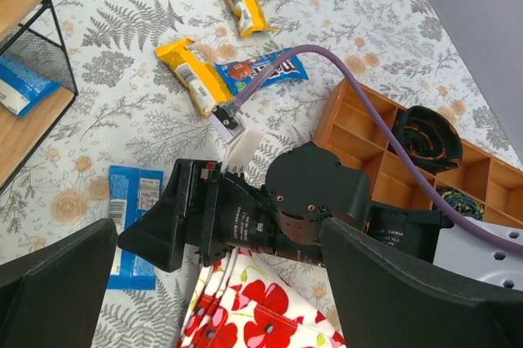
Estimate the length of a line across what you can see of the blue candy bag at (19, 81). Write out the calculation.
Actual span ≈ 5.3 cm
Edge pixels: (2, 103), (30, 69)
Span in pixels = √((30 - 2)² + (103 - 69)²) = 44 px
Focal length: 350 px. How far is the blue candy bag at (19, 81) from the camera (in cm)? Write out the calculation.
Distance = focal length · actual span / span in pixels = 350 · 5.3 / 44 = 42.2 cm
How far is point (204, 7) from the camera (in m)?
0.56
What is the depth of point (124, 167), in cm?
43.7
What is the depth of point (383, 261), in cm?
9.3
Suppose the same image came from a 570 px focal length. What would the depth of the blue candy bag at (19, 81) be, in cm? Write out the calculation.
Distance = focal length · actual span / span in pixels = 570 · 5.3 / 44 = 68.7 cm
